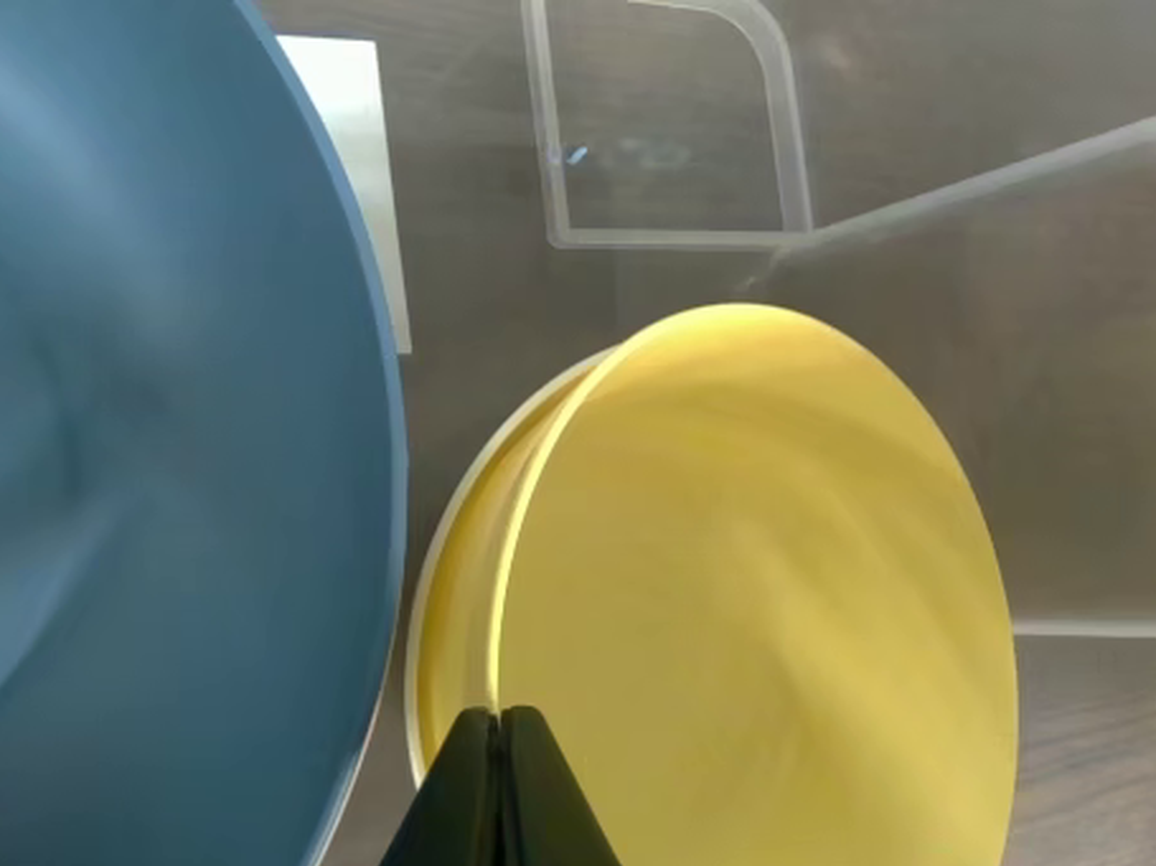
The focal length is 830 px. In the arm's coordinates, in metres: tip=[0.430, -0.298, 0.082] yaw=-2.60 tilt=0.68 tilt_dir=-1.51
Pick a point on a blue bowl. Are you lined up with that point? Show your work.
Blue bowl: at (52, 422)
Going straight down, the gripper lands at: (361, 666)
Gap right in the image: about -0.058 m
Gap up in the image: about 0.044 m
Image right, in the arm's axes = (cos(yaw), sin(yaw)) = (cos(-2.60), sin(-2.60)) = (-0.857, -0.516)
Image up, in the arm's axes = (-sin(yaw), cos(yaw)) = (0.516, -0.857)
Move = gap right * image right + gap up * image up = -0.058 * (-0.857, -0.516) + 0.044 * (0.516, -0.857) = (0.072, -0.008) m
New position = tip + move = (0.430, -0.298) + (0.072, -0.008) = (0.502, -0.306) m
Length of the move = sqrt(0.072^2 + (-0.008)^2) = 0.072 m
Lined up (within 0.02 m)? 0.072 >= 0.02, so no
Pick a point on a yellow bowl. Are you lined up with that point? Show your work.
Yellow bowl: at (712, 582)
Going straight down, the gripper lands at: (361, 666)
Gap right in the image: about 0.060 m
Gap up in the image: about 0.018 m
Image right, in the arm's axes = (cos(yaw), sin(yaw)) = (cos(-2.60), sin(-2.60)) = (-0.857, -0.516)
Image up, in the arm's axes = (-sin(yaw), cos(yaw)) = (0.516, -0.857)
Move = gap right * image right + gap up * image up = 0.060 * (-0.857, -0.516) + 0.018 * (0.516, -0.857) = (-0.042, -0.046) m
New position = tip + move = (0.430, -0.298) + (-0.042, -0.046) = (0.388, -0.344) m
Length of the move = sqrt((-0.042)^2 + (-0.046)^2) = 0.062 m
Lined up (within 0.02 m)? 0.062 >= 0.02, so no
